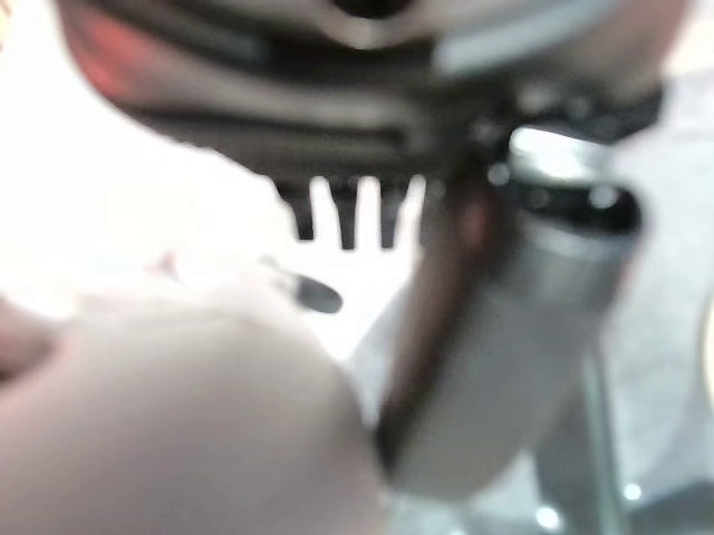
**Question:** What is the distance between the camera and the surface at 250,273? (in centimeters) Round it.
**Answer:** I'd say 12 cm.

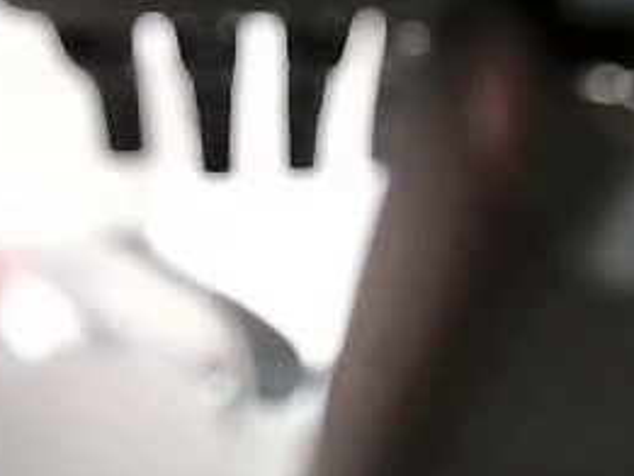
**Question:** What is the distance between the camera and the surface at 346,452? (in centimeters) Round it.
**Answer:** I'd say 8 cm.

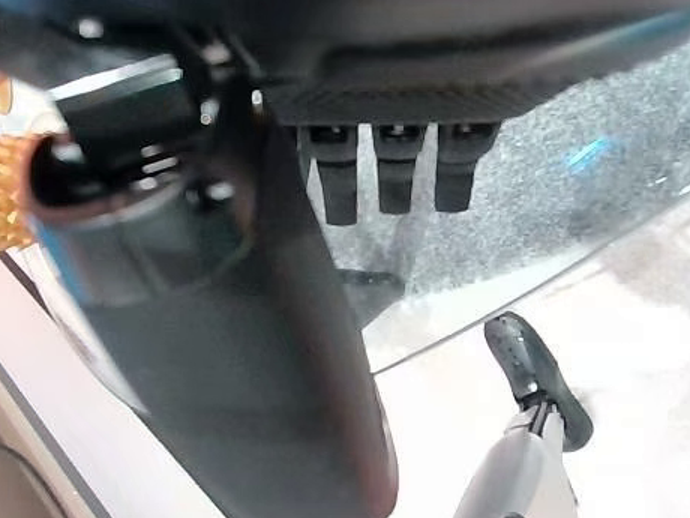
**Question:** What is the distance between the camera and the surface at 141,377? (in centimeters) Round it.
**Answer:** I'd say 6 cm.

